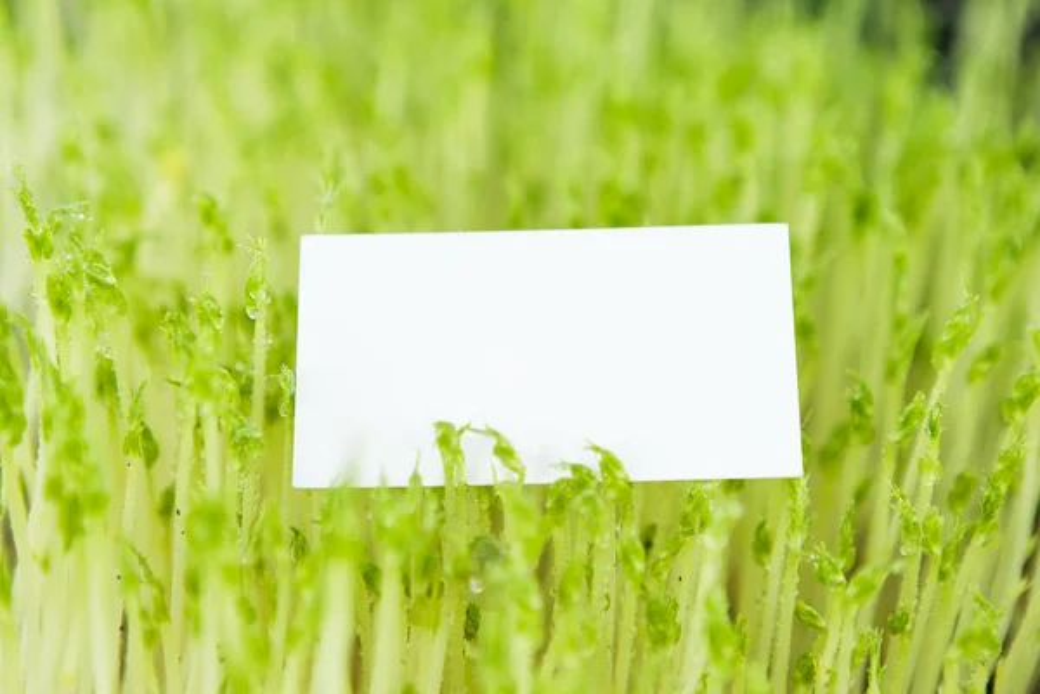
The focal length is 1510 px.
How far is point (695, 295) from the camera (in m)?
0.28
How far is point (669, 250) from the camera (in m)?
0.28
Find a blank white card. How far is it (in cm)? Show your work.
Position in the image: (546, 353)
Edges: (300, 356), (793, 349)
Span in the image = sqrt((793 - 300)^2 + (356 - 349)^2) = 493 px
True span ≈ 9.0 cm
Distance from the camera = focal length * true span / span in the image = 1510 * 9.0 / 493 = 27.6 cm
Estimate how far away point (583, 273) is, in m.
0.28
